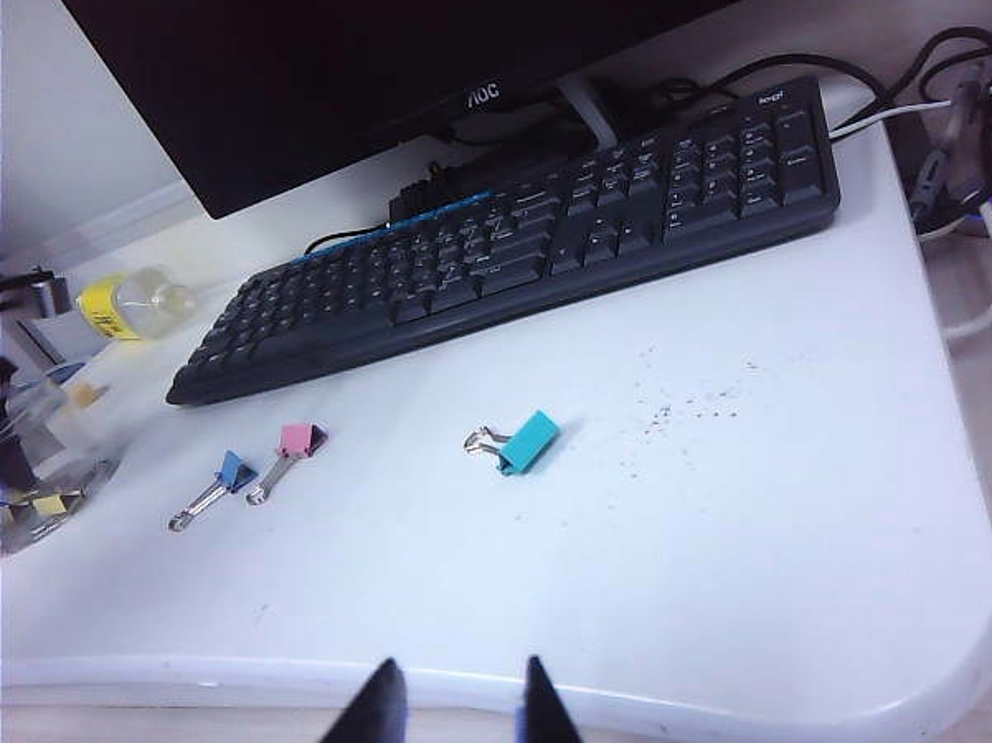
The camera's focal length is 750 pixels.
what is distance of the stray teal binder clip seen at <519, 451> to the camera
A rough figure will do.
295 mm
Is the gripper's aim off the stray teal binder clip seen at <519, 451> by no more than 40 mm? Answer yes or no.
no
